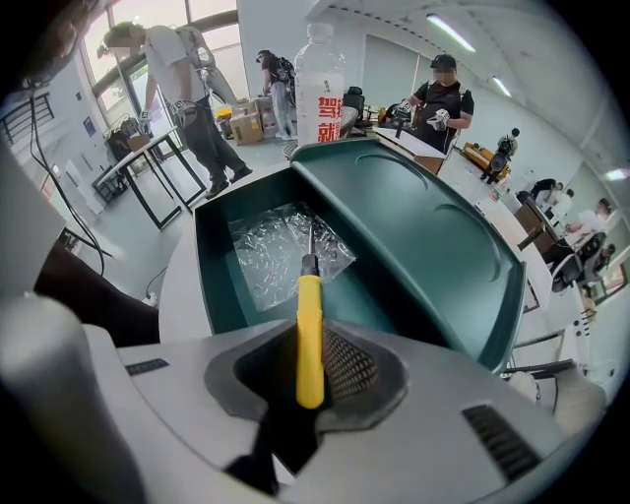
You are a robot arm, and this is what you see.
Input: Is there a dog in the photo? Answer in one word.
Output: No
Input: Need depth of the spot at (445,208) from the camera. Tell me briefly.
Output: Around 11.3 cm.
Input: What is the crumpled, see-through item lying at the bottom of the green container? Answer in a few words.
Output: A clear plastic bag
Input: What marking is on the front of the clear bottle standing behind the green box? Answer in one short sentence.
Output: It has red Chinese characters on it.
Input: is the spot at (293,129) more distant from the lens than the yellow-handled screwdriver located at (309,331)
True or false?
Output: True
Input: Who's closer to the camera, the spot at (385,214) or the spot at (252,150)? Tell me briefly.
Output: Going with the spot at (385,214).
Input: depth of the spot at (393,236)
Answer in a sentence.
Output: The camera is 9.6 cm from the spot at (393,236).
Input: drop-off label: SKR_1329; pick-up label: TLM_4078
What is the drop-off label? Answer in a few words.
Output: SKR_1329
